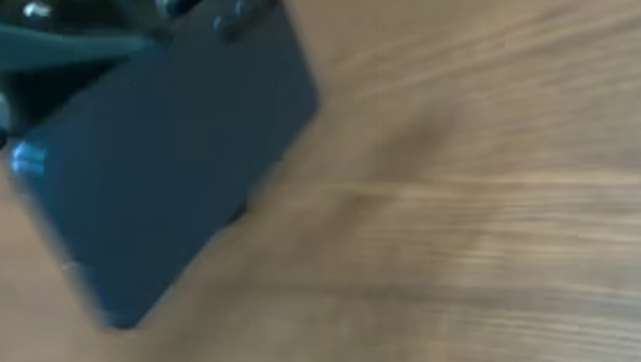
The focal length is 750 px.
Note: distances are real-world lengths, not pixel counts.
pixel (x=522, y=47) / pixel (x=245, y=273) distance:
25.3 cm
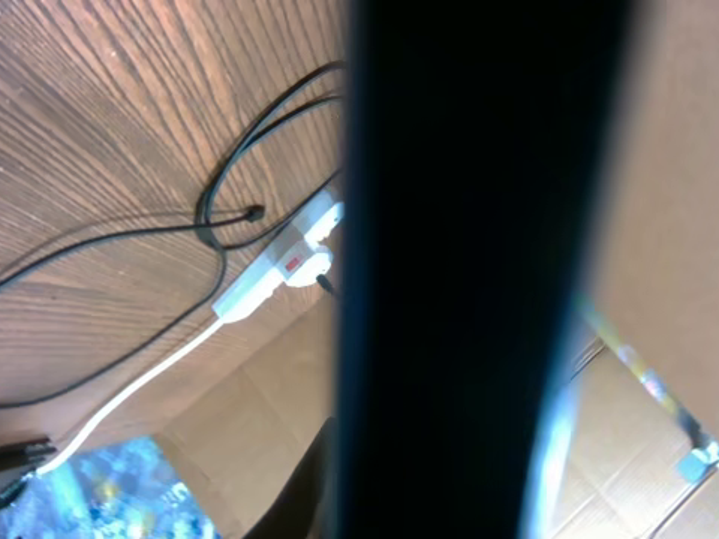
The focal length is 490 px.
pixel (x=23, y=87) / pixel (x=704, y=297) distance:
79.4 cm
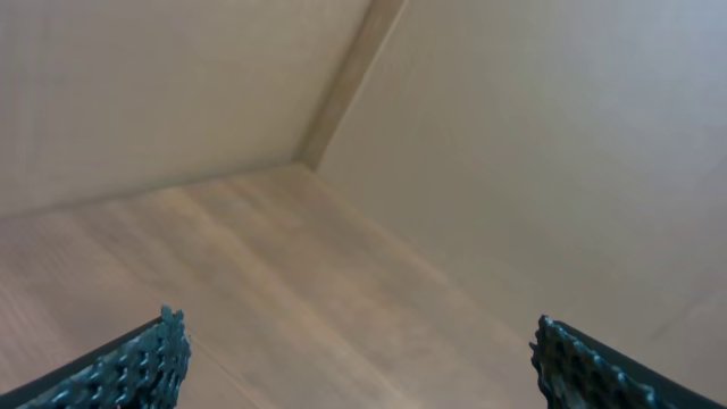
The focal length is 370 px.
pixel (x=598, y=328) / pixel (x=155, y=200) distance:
89.7 cm
